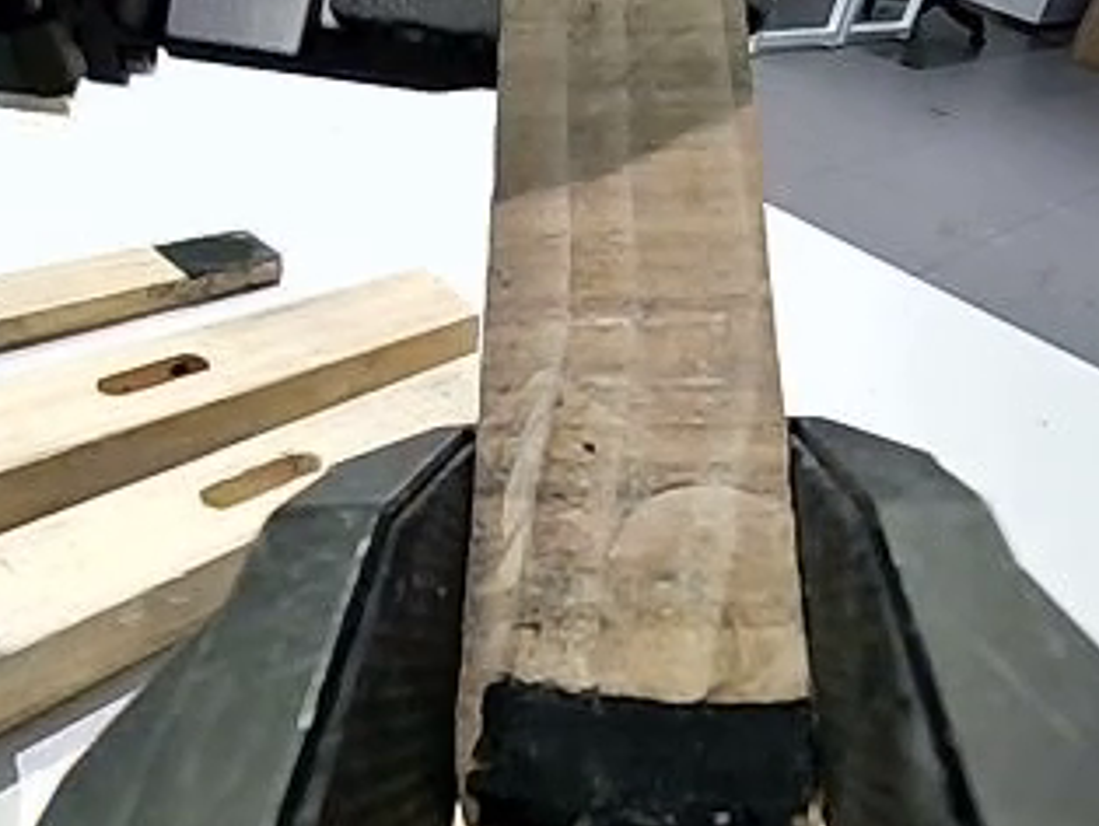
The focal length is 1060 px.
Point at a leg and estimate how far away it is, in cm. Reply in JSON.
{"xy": [624, 257], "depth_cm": 11.2}
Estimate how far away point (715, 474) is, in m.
0.097
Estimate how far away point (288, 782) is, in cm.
5.8
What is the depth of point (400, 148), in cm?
50.5
